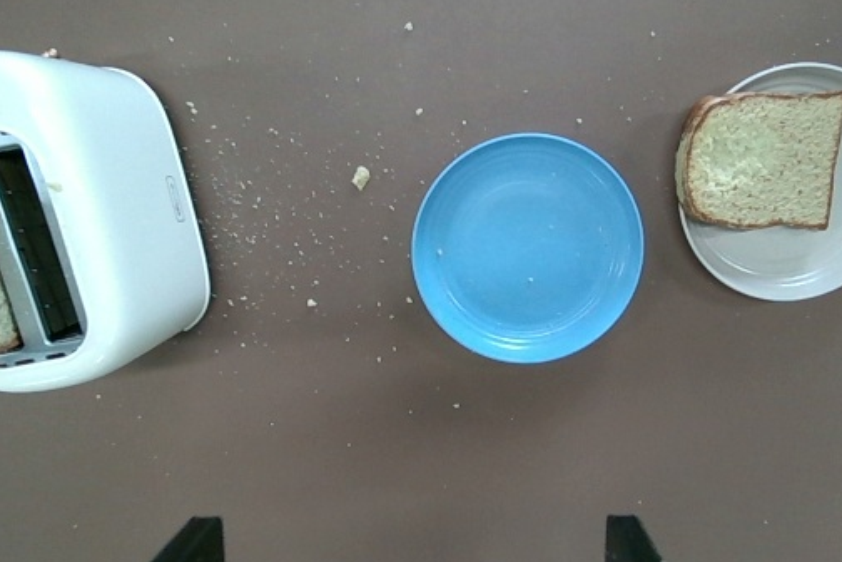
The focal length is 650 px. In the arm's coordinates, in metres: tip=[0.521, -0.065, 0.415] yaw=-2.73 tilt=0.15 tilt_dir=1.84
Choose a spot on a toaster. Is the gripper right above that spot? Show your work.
Toaster: pixel (60, 144)
Going straight down, the gripper lands at: (456, 245)
Error right in the image ~ -0.243 m
Error up in the image ~ 0.095 m
Image right, in the arm's axes = (cos(yaw), sin(yaw)) = (cos(-2.73), sin(-2.73)) = (-0.916, -0.400)
Image up, in the arm's axes = (-sin(yaw), cos(yaw)) = (0.400, -0.916)
Move = error right * image right + error up * image up = -0.243 * (-0.916, -0.400) + 0.095 * (0.400, -0.916) = (0.261, 0.010) m
Goal = tip + move = (0.521, -0.065) + (0.261, 0.010) = (0.782, -0.055) m
Length of the move = sqrt(0.261**2 + 0.010**2) = 0.261 m
Lined up (within 0.02 m)? 0.261 >= 0.02, so no
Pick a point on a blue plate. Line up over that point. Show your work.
Blue plate: pixel (528, 223)
Going straight down, the gripper lands at: (456, 245)
Error right in the image ~ 0.063 m
Error up in the image ~ 0.018 m
Image right, in the arm's axes = (cos(yaw), sin(yaw)) = (cos(-2.73), sin(-2.73)) = (-0.916, -0.400)
Image up, in the arm's axes = (-sin(yaw), cos(yaw)) = (0.400, -0.916)
Move = error right * image right + error up * image up = 0.063 * (-0.916, -0.400) + 0.018 * (0.400, -0.916) = (-0.051, -0.042) m
Goal = tip + move = (0.521, -0.065) + (-0.051, -0.042) = (0.470, -0.107) m
Length of the move = sqrt((-0.051)**2 + (-0.042)**2) = 0.066 m
Already lined up (within 0.02 m)? 0.066 >= 0.02, so no
